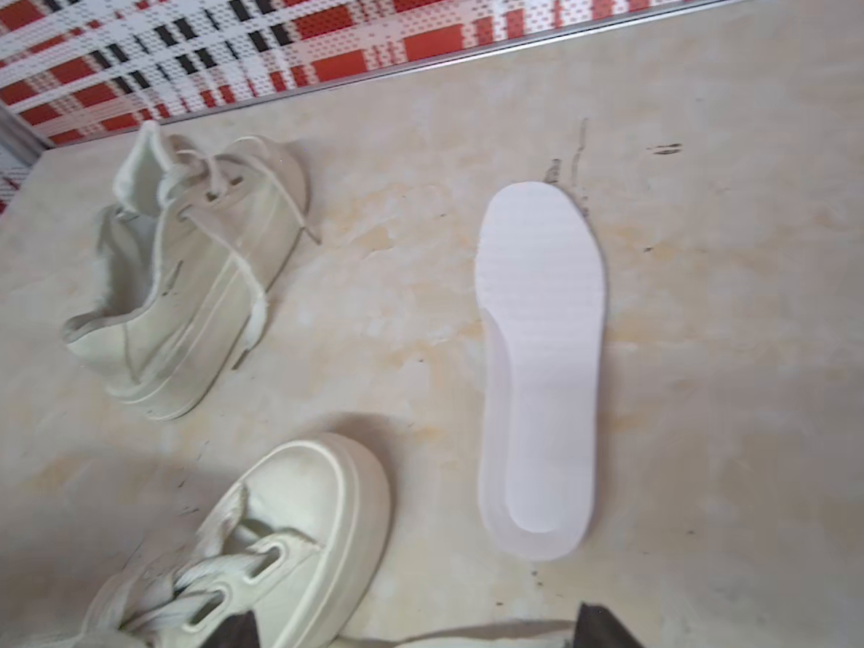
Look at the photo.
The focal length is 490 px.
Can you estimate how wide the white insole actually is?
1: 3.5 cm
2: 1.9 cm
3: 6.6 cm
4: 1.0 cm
3

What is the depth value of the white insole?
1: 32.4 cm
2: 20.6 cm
1

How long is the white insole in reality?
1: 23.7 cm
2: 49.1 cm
1

